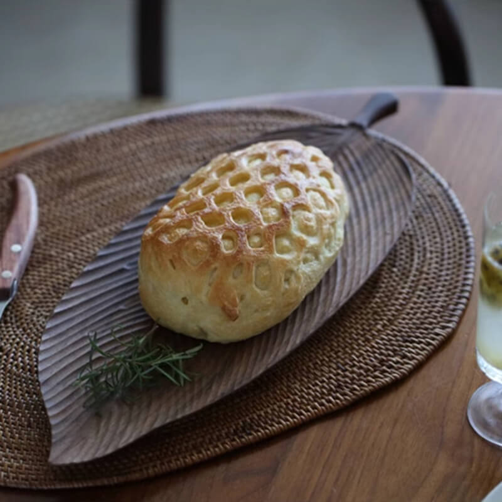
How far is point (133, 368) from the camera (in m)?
0.841
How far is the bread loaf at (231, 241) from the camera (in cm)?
87.4
